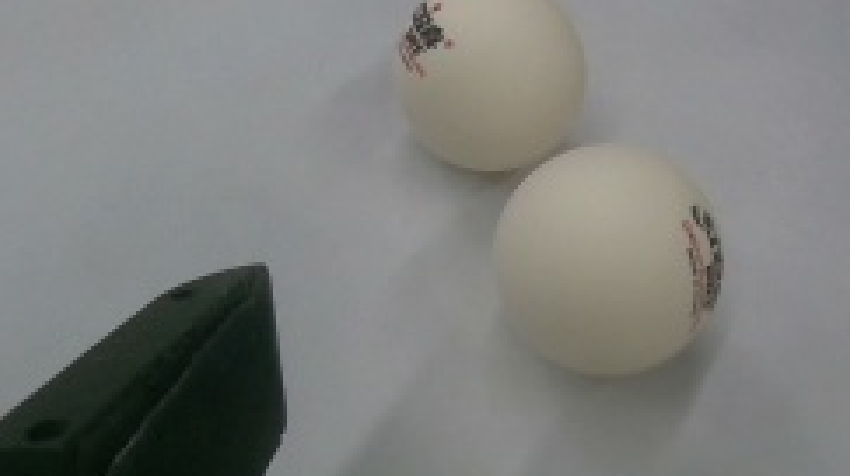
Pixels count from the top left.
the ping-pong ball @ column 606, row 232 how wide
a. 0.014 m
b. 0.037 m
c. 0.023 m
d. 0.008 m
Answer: b
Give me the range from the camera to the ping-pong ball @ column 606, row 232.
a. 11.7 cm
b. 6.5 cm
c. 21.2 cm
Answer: a
